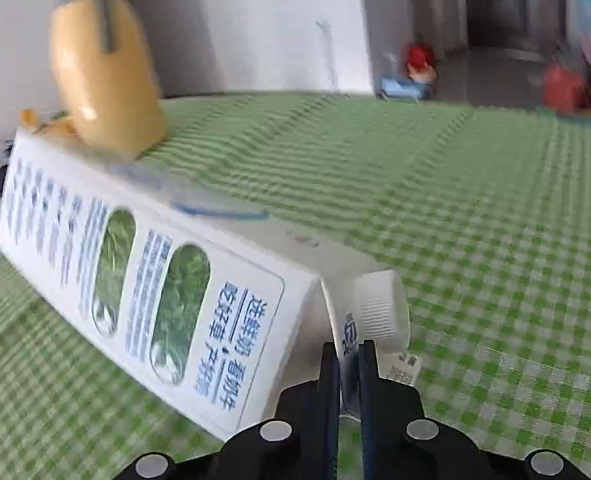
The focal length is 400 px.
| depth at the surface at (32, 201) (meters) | 0.17 |
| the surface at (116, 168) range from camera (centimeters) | 16 |
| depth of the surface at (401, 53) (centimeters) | 285 |
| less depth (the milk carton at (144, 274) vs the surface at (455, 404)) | milk carton at (144, 274) |
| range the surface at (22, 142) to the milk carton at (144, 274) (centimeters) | 13 |
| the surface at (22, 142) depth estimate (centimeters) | 18 |
